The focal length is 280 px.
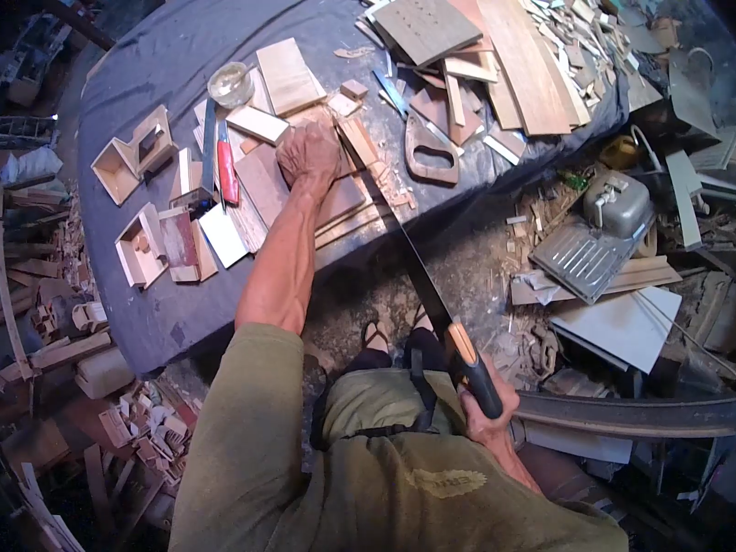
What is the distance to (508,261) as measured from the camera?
130.1 centimetres

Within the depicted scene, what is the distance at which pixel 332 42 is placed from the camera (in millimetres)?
485

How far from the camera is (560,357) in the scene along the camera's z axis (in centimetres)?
126.9

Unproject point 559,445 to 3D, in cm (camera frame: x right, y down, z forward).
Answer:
(105.4, 93.6, 107.5)

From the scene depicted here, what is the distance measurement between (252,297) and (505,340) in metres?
1.370

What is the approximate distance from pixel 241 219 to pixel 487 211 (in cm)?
117.0

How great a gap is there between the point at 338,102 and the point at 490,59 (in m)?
0.343

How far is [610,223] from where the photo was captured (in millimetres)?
977

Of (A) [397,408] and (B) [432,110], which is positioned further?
(B) [432,110]

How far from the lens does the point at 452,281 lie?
1.284m

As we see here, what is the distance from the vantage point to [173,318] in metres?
0.494

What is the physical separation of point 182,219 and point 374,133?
391mm

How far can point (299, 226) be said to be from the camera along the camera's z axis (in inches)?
12.89

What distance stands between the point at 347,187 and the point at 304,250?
6.96 inches

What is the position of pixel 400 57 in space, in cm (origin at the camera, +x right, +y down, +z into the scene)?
(7.2, -48.6, 48.5)

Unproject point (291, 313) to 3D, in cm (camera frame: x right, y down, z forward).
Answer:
(-7.6, 3.7, 27.2)

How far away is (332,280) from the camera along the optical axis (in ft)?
4.067

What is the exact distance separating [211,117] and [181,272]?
0.317 m

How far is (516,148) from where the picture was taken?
491 mm
